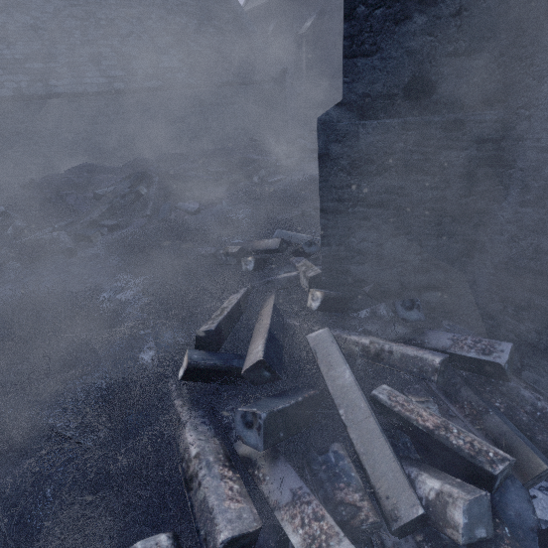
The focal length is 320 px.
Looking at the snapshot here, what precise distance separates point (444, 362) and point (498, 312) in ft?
2.56

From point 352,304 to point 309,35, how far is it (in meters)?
19.5

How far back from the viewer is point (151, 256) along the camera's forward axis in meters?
5.28

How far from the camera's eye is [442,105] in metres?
2.37

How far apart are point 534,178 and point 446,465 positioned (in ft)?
6.91

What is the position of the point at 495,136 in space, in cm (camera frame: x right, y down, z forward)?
(163, -101, 230)

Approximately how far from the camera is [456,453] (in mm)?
2004

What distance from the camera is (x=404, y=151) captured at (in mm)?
2570

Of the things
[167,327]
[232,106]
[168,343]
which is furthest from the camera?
[232,106]

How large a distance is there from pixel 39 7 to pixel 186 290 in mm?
16063

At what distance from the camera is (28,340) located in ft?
11.1

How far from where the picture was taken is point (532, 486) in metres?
2.08

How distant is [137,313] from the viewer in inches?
154

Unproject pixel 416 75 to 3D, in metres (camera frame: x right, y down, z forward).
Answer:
(1.05, -1.46, 2.33)

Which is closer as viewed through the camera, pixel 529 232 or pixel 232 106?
pixel 529 232

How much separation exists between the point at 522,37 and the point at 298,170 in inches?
365

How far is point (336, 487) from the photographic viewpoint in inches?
75.7

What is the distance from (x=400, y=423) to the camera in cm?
231

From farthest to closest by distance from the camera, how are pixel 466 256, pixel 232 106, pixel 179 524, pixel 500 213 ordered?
pixel 232 106
pixel 466 256
pixel 500 213
pixel 179 524

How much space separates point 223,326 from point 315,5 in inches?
840

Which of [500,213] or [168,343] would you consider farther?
[168,343]

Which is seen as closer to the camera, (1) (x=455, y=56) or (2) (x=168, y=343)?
(1) (x=455, y=56)

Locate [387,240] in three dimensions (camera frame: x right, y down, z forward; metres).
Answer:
(1.08, -0.31, 2.99)
